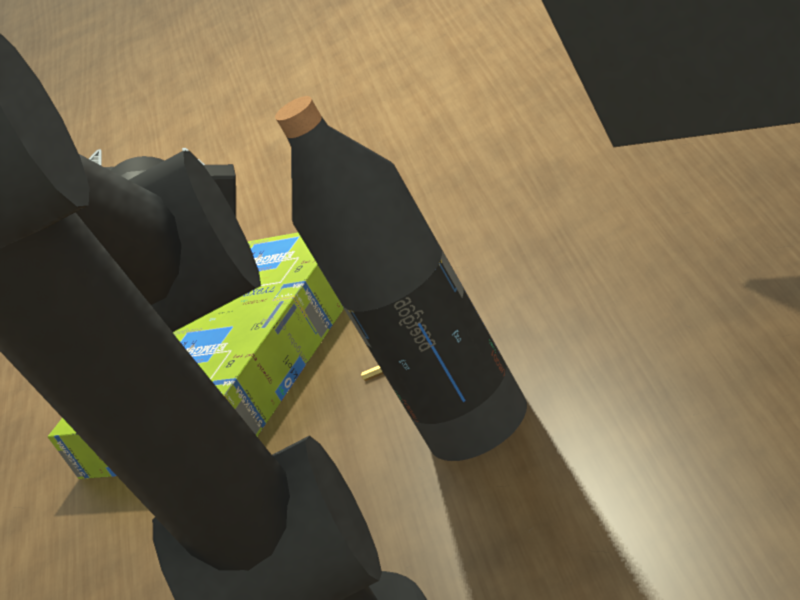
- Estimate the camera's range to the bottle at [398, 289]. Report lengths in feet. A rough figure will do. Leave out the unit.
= 4
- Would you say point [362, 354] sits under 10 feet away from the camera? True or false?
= True
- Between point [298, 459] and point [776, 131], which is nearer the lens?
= point [298, 459]
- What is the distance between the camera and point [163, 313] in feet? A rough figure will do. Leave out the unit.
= 4
